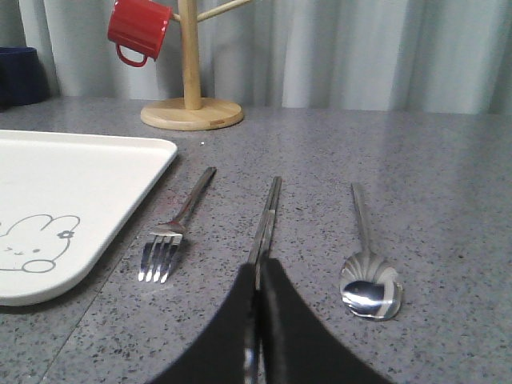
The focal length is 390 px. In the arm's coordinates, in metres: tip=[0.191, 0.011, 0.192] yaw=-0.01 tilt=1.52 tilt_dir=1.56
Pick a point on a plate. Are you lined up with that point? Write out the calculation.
Plate: at (72, 188)
Where the gripper would land, going straight down: below the picture
Offset right in the picture ≈ -0.169 m
Offset up in the picture ≈ 0.235 m
Picture right, in the arm's axes = (cos(yaw), sin(yaw)) = (cos(-0.01), sin(-0.01)) = (1.000, -0.010)
Picture up, in the arm's axes = (-sin(yaw), cos(yaw)) = (0.010, 1.000)
Move = offset right × picture right + offset up × picture up = -0.169 × (1.000, -0.010) + 0.235 × (0.010, 1.000) = (-0.167, 0.237) m
Goal = tip + move = (0.191, 0.011) + (-0.167, 0.237) = (0.024, 0.248) m
Length of the move = √((-0.167)² + 0.237²) = 0.290 m
Lined up (within 0.02 m)? 0.290 ≥ 0.02, so no
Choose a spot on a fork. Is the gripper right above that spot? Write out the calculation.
Fork: at (158, 252)
Where the gripper would land, going straight down: below the picture
Offset right in the picture ≈ -0.069 m
Offset up in the picture ≈ 0.135 m
Picture right, in the arm's axes = (cos(yaw), sin(yaw)) = (cos(-0.01), sin(-0.01)) = (1.000, -0.010)
Picture up, in the arm's axes = (-sin(yaw), cos(yaw)) = (0.010, 1.000)
Move = offset right × picture right + offset up × picture up = -0.069 × (1.000, -0.010) + 0.135 × (0.010, 1.000) = (-0.068, 0.136) m
Goal = tip + move = (0.191, 0.011) + (-0.068, 0.136) = (0.123, 0.147) m
Length of the move = √((-0.068)² + 0.136²) = 0.152 m
Lined up (within 0.02 m)? 0.152 ≥ 0.02, so no
